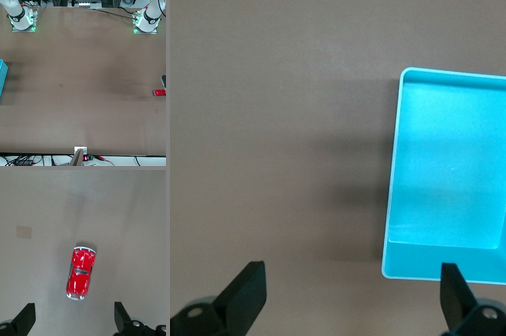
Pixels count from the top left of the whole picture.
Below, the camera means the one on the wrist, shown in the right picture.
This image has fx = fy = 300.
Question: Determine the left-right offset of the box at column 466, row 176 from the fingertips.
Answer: 17.9 cm right

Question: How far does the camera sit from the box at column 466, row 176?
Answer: About 53.9 cm

